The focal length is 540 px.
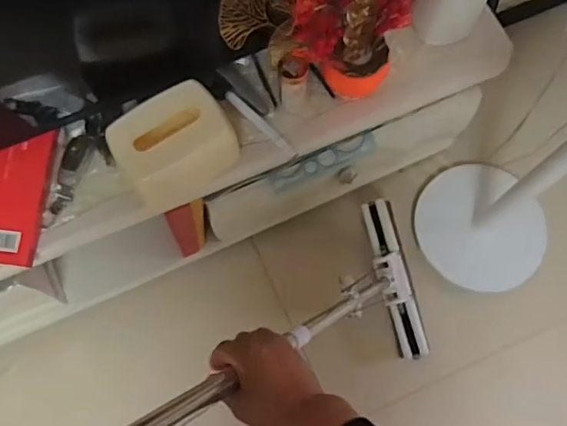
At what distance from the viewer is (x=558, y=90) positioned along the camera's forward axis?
1308 mm

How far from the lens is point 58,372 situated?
4.083 ft

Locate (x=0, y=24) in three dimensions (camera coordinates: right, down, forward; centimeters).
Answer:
(-77.5, -51.7, 147.7)

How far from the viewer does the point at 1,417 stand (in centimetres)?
119.3

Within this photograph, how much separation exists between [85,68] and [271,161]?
12.29 inches

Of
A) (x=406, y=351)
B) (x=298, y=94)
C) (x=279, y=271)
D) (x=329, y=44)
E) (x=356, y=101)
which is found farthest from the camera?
(x=279, y=271)

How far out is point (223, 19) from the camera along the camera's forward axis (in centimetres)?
70.4

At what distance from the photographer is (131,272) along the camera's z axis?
1182 mm

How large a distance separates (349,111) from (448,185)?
17.79 inches

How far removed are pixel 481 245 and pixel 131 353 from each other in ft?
2.838

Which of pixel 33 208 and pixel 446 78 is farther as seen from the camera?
pixel 446 78

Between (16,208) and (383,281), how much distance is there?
675 mm

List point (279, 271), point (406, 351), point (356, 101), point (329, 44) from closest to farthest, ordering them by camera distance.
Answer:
point (329, 44), point (356, 101), point (406, 351), point (279, 271)

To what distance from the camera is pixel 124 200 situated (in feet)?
2.662

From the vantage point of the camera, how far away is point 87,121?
33.19 inches

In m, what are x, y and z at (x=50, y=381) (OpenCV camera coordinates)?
(-0.535, 0.387, 1.238)

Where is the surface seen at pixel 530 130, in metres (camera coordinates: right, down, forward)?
(0.619, -0.207, 1.351)

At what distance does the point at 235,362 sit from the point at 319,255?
2.592ft

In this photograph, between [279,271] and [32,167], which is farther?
[279,271]

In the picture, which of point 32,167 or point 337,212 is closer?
point 32,167

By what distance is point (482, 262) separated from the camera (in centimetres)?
125.2

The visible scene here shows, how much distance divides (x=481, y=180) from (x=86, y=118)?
0.859m

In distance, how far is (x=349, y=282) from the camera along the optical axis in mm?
981
